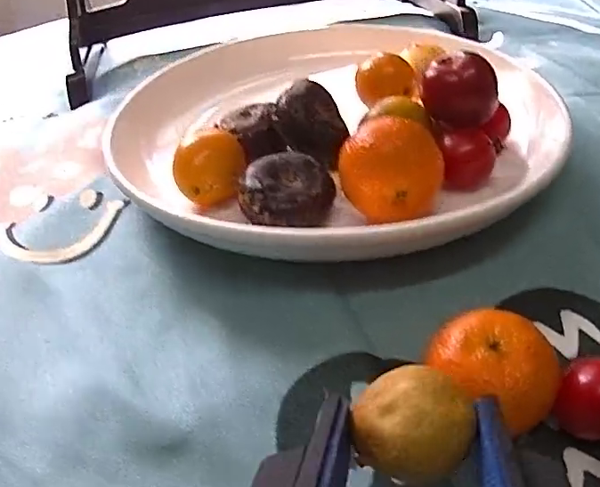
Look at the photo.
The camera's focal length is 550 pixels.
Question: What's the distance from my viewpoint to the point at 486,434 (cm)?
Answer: Seen from the camera, the point at 486,434 lies at a depth of 9.9cm.

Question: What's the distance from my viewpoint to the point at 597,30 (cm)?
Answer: Seen from the camera, the point at 597,30 lies at a depth of 44.2cm.

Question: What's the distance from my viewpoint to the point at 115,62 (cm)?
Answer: Seen from the camera, the point at 115,62 lies at a depth of 45.7cm.

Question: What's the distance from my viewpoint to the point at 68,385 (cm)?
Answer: Seen from the camera, the point at 68,385 lies at a depth of 19.4cm.

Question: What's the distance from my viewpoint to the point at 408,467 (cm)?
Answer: Seen from the camera, the point at 408,467 lies at a depth of 10.3cm.

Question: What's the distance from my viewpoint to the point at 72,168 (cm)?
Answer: Seen from the camera, the point at 72,168 lies at a depth of 31.3cm.

